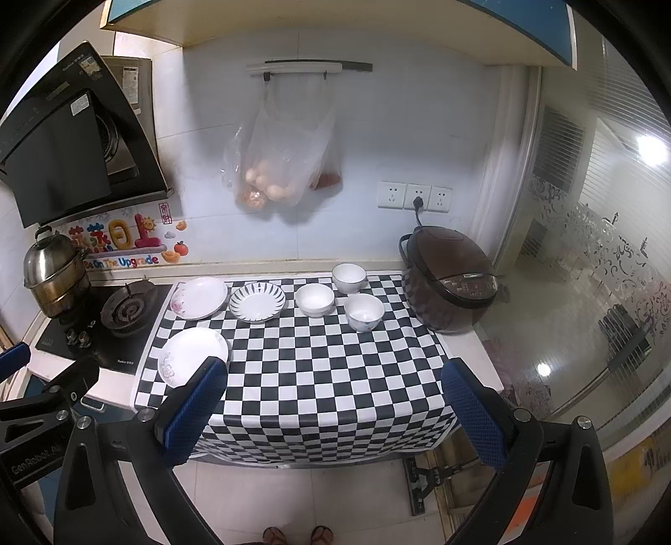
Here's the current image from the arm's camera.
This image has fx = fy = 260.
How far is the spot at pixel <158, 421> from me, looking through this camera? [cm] About 6.4 cm
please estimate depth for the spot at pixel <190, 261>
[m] About 0.845 m
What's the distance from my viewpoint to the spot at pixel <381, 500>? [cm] About 84.8 cm
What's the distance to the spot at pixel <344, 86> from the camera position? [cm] About 53.6 cm
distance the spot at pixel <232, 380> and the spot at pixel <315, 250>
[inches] About 20.0 in
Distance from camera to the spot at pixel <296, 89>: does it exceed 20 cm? Yes
